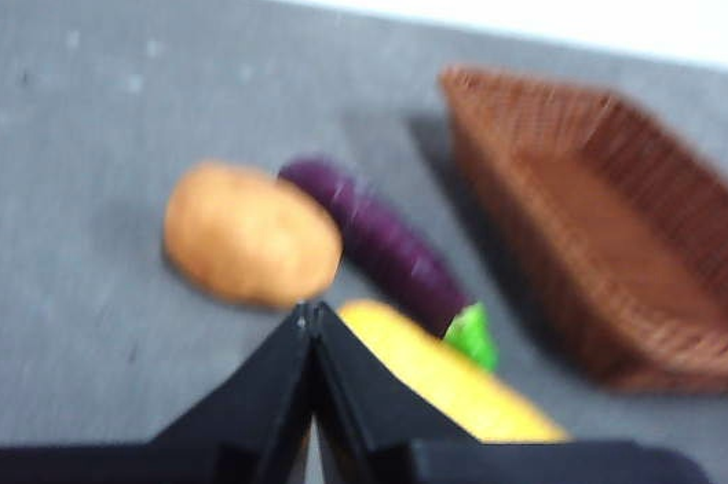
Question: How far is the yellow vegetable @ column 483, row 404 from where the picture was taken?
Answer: ~249 mm.

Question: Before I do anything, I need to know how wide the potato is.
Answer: ~91 mm.

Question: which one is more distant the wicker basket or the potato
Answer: The wicker basket.

